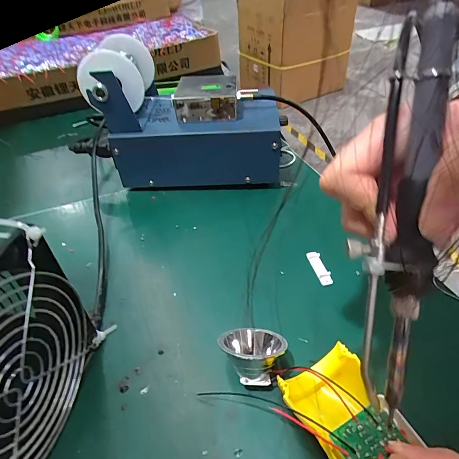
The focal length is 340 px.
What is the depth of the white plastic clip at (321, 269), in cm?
29.7
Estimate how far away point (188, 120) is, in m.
0.34
